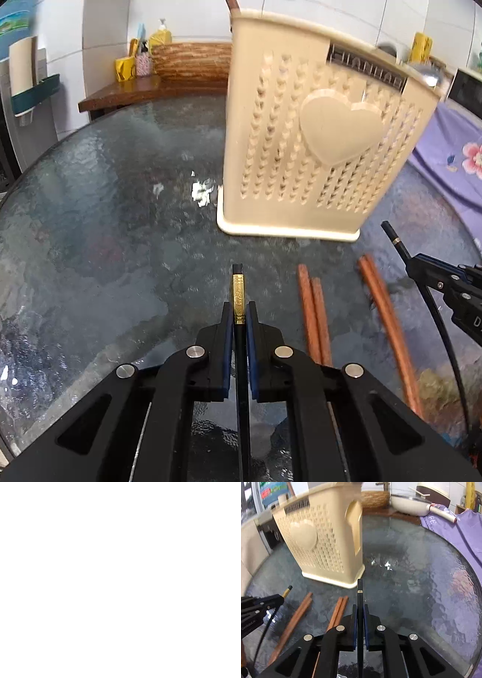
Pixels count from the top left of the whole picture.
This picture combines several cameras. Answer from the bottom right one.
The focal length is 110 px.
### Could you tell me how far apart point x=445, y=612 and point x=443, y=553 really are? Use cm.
21.0

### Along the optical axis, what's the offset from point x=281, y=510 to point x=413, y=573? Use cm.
10.3

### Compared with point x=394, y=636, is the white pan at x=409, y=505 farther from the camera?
Yes.

